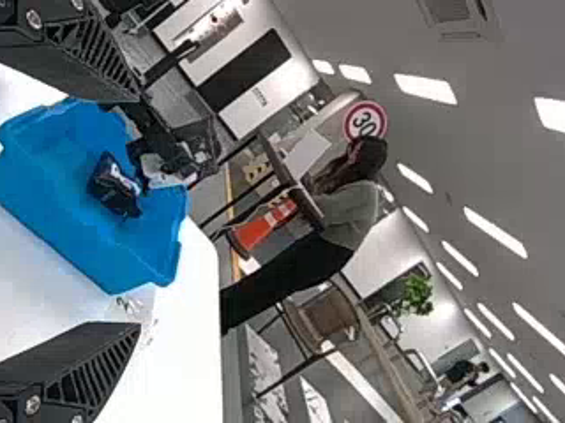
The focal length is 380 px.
Which is the far one, pixel (198, 392) or pixel (516, 171)? Tell me briefly. That's pixel (516, 171).
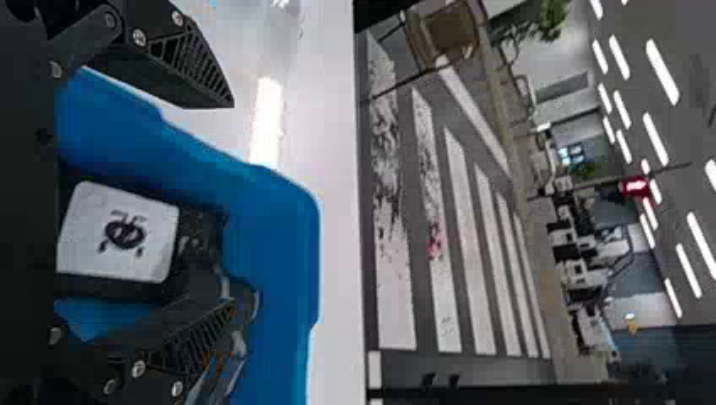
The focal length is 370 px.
Which is the far one, pixel (372, 100) or pixel (679, 387)? Tell me briefly. That's pixel (372, 100).
